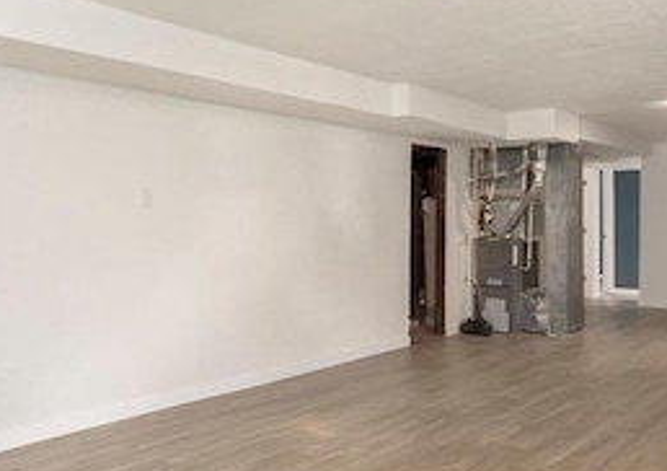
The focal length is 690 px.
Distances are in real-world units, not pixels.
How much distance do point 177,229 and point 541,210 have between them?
5.01 metres

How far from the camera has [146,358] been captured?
14.8ft

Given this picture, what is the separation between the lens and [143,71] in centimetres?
393

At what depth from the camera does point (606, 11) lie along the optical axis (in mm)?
4177

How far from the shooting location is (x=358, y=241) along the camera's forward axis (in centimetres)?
663

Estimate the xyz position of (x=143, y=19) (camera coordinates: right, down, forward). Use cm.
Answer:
(-109, -121, 380)

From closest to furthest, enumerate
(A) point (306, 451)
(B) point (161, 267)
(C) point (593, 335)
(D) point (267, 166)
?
1. (A) point (306, 451)
2. (B) point (161, 267)
3. (D) point (267, 166)
4. (C) point (593, 335)

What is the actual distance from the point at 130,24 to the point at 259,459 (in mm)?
2473

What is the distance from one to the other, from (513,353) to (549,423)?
252 cm

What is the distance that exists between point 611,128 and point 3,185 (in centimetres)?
738

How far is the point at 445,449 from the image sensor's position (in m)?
3.90

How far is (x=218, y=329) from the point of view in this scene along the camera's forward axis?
200 inches

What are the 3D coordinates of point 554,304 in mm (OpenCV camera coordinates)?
(2433, 803, 8283)

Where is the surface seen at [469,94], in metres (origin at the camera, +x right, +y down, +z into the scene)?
(1.17, -1.27, 6.59)

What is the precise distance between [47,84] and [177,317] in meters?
1.79

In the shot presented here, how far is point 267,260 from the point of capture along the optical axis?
220 inches

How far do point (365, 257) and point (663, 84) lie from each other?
2886 millimetres

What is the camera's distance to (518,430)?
4.30 m

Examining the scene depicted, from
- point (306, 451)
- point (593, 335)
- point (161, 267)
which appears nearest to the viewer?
point (306, 451)

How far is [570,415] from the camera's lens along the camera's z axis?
15.4 feet

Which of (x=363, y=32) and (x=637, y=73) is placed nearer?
(x=363, y=32)

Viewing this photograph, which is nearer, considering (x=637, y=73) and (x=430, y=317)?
(x=637, y=73)

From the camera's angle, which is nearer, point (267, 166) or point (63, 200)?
point (63, 200)
